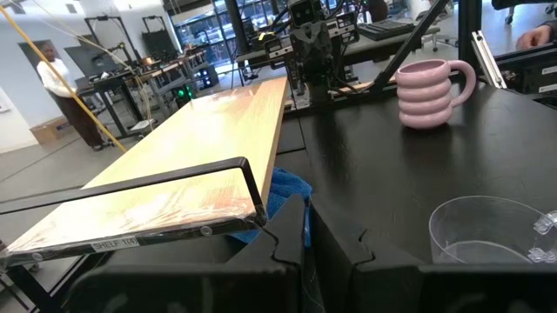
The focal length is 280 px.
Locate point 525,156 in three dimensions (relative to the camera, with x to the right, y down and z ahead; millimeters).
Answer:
(326, -4, 372)

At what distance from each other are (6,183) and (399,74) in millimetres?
5015

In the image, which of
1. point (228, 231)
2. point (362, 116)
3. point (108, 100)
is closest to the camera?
point (228, 231)

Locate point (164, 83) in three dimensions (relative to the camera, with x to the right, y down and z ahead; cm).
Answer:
(-195.0, -128.2, 471.9)

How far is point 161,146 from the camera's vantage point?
33.5 cm

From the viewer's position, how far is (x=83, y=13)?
407.5cm

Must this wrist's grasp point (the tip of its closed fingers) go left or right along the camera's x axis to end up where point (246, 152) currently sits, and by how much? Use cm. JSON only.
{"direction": "left", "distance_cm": 4.0}

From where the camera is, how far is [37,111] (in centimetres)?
471.2

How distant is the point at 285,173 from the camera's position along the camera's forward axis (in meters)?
0.432

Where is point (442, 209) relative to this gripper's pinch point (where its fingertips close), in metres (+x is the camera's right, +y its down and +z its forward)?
(0.117, 0.020, 0.110)

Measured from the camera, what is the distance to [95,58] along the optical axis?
12.817 ft

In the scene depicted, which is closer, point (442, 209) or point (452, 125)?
point (442, 209)

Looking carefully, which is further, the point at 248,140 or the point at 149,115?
the point at 149,115

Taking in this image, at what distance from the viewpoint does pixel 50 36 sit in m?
4.175

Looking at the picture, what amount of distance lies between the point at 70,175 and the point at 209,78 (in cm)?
246.4

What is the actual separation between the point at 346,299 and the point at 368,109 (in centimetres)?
63.9

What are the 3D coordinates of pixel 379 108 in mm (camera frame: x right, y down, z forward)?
(229, -118, 649)

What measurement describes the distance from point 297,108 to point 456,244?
0.575 meters

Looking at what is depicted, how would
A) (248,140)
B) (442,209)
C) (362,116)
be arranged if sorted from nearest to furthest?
(442,209) → (248,140) → (362,116)

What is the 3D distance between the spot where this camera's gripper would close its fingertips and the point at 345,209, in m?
0.281

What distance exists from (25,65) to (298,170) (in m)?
6.055

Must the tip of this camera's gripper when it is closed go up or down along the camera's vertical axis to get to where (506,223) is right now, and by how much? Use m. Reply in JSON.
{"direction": "down", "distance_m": 0.030}

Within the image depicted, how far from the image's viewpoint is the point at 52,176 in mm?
3479

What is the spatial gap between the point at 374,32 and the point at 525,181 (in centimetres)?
99.7

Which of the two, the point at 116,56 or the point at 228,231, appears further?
the point at 116,56

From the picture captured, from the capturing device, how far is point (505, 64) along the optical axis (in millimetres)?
673

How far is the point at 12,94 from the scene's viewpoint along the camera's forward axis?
4.459m
